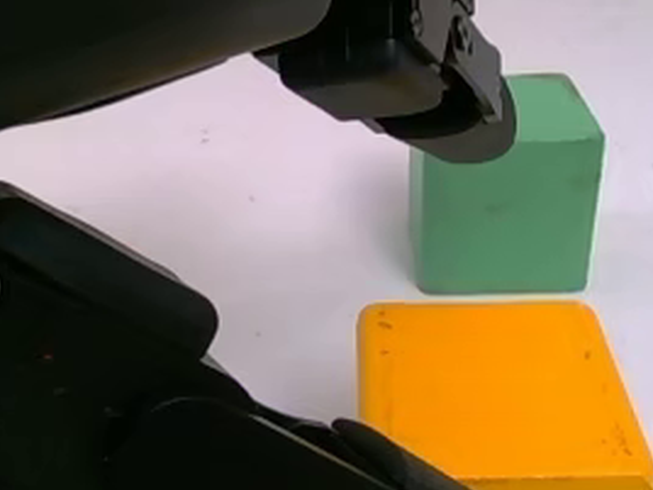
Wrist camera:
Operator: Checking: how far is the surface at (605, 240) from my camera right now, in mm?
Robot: 291 mm
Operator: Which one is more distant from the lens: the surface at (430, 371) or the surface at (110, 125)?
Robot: the surface at (110, 125)
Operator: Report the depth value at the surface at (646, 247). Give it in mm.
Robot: 288 mm
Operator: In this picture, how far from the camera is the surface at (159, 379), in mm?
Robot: 88 mm
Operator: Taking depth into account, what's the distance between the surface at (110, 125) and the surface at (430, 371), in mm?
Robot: 247 mm
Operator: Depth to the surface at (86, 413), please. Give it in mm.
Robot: 85 mm
